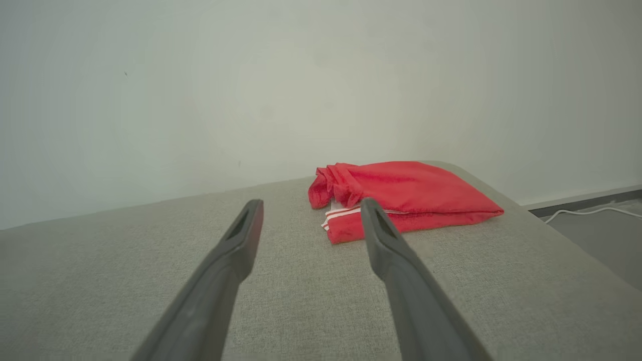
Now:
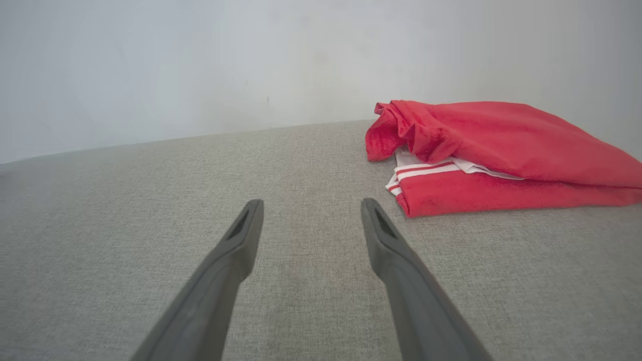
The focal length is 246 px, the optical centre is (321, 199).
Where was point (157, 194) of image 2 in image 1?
[156, 245]
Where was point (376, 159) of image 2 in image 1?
[317, 207]
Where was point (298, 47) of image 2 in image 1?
[262, 124]
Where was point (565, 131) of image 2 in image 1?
[437, 178]
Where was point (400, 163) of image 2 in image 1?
[332, 208]
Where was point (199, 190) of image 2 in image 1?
[189, 240]
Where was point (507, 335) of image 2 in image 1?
[383, 305]
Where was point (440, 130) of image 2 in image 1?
[348, 187]
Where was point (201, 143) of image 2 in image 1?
[187, 203]
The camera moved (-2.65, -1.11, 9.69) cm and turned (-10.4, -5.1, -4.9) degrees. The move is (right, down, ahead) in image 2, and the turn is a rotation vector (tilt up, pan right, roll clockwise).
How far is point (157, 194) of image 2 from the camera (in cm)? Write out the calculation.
Match in image 1: (156, 245)
Lens distortion: small
Corrected for the turn = (156, 245) rotated by (10.4, 5.1, 4.9) degrees = (186, 186)
Parallax in x = 186 - 157 = 29 px
Pixels from centre = 186 - 321 = -135 px
Depth = (focal length * move right - pixels from centre * move ahead) / parallax = (246 * (-2.65) - (-135) * 9.69) / 29 = (-651.9 - (-1308.15)) / 29 = 656.25 / 29 = 22.6 cm
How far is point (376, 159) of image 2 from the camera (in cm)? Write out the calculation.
Match in image 1: (317, 207)
Lens distortion: small
Corrected for the turn = (317, 207) rotated by (10.4, 5.1, 4.9) degrees = (340, 163)
Parallax in x = 340 - 376 = -36 px
Pixels from centre = 340 - 321 = 19 px
Depth = (focal length * move right - pixels from centre * move ahead) / parallax = (246 * (-2.65) - 19 * 9.69) / (-36) = (-651.9 - 184.11) / (-36) = -836.01 / (-36) = 23.2 cm
